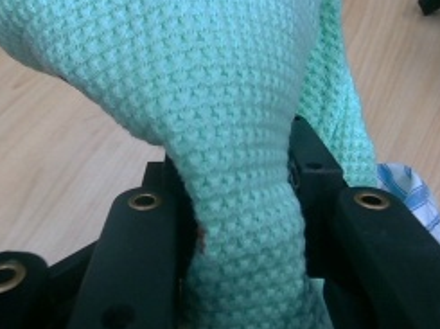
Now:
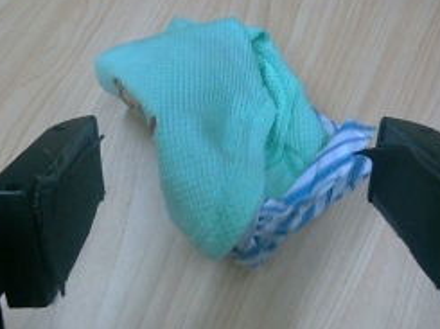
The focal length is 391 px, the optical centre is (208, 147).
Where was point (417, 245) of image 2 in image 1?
on the gripper
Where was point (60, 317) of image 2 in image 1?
out of view
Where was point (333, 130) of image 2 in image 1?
hidden
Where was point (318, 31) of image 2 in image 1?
hidden
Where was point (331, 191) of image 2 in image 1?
hidden
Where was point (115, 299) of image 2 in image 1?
hidden
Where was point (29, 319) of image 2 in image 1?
out of view
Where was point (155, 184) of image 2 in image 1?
hidden
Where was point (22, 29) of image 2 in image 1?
hidden
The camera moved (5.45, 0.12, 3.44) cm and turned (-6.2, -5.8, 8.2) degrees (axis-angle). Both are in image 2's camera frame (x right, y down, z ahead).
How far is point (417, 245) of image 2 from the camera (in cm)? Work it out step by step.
Match in image 1: it moves with the camera, so can't triangulate
Depth by eye ≈ 8.8 cm
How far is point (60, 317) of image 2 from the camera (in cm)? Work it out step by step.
Match in image 1: out of view, so can't triangulate
Depth by eye ≈ 18.9 cm
